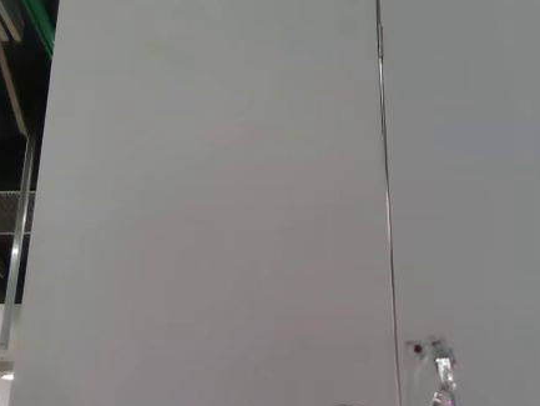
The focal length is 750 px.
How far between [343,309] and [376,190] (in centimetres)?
13.6

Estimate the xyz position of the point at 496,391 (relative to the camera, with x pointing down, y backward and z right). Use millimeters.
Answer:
(187, -740, 225)

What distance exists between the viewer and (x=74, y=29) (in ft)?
2.980

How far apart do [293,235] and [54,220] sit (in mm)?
262

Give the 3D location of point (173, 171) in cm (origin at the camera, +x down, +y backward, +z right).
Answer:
(-3.4, -84.1, -10.6)

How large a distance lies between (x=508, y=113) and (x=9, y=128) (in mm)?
3950

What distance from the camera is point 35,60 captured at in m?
3.825

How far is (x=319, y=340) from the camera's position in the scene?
2.515ft

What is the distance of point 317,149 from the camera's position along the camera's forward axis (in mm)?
837

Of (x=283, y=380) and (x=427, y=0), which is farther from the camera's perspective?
(x=427, y=0)

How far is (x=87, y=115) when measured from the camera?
34.36 inches

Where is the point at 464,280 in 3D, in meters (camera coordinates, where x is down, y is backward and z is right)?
(0.081, -0.782, 0.203)

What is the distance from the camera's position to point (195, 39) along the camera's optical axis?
886 millimetres

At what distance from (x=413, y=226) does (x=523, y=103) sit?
184 mm

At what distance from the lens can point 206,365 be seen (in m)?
0.760

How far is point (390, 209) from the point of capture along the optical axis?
2.665 ft

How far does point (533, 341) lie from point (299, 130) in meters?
0.332

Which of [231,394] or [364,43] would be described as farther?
[364,43]

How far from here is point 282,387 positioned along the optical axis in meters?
0.749

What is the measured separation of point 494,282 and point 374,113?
22.6 cm
